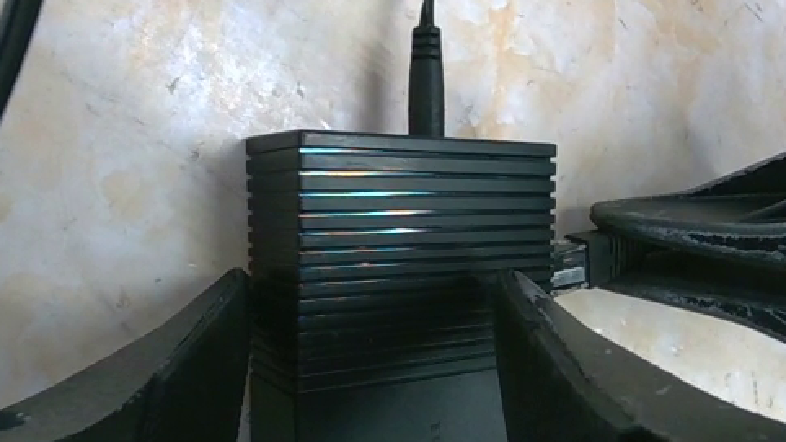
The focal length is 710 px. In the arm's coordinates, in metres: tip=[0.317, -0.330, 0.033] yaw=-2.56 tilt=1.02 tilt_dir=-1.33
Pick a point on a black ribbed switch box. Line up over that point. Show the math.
Black ribbed switch box: at (390, 216)
Spot straight below the gripper: (375, 290)
Gap right in the picture ≈ -0.002 m
Gap up in the picture ≈ 0.016 m
Picture right, in the arm's axes = (cos(yaw), sin(yaw)) = (cos(-2.56), sin(-2.56)) = (-0.836, -0.549)
Picture up, in the arm's axes = (-sin(yaw), cos(yaw)) = (0.549, -0.836)
Move = gap right · picture right + gap up · picture up = -0.002 · (-0.836, -0.549) + 0.016 · (0.549, -0.836) = (0.010, -0.012) m
New position = tip + move = (0.317, -0.330) + (0.010, -0.012) = (0.327, -0.342) m
Distance to move = √(0.010² + (-0.012)²) = 0.016 m
Already lined up (within 0.02 m)? 0.016 < 0.02, so yes
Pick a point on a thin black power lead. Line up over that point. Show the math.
Thin black power lead: at (428, 64)
Spot straight below the gripper: (375, 290)
Gap right in the picture ≈ 0.015 m
Gap up in the picture ≈ 0.051 m
Picture right, in the arm's axes = (cos(yaw), sin(yaw)) = (cos(-2.56), sin(-2.56)) = (-0.836, -0.549)
Picture up, in the arm's axes = (-sin(yaw), cos(yaw)) = (0.549, -0.836)
Move = gap right · picture right + gap up · picture up = 0.015 · (-0.836, -0.549) + 0.051 · (0.549, -0.836) = (0.015, -0.051) m
New position = tip + move = (0.317, -0.330) + (0.015, -0.051) = (0.332, -0.381) m
Distance to move = √(0.015² + (-0.051)²) = 0.053 m
Already lined up (within 0.02 m)? 0.053 ≥ 0.02, so no
